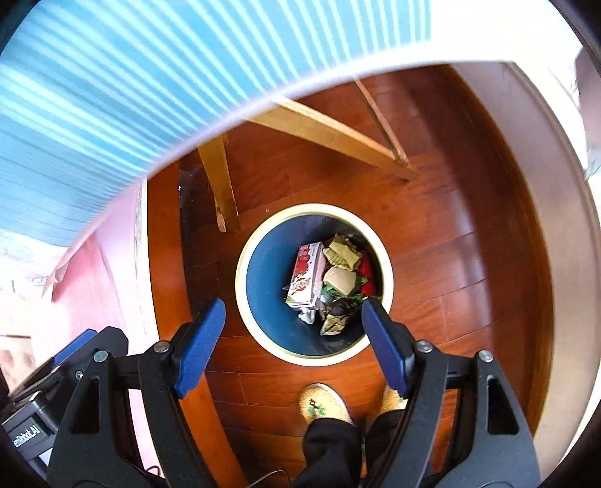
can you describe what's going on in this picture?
a wide-angle camera looks down at a round trash bin with some trash in it, sitting on a shiny reddish-brown wood floor. a black gripper with blue pads reaches in from the bottom, and someone in dark pants and yellowish shoes stands just below the bin. there's a blue striped surface at the top left and some wooden legs near it.
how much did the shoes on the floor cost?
can't tell from a photo.
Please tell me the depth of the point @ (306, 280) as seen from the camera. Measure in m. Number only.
0.419
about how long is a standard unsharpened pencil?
it's about 19 cm, or 7.5 inches, long.
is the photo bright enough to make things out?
yes, it's well lit, though some spots near the edges are washed out.
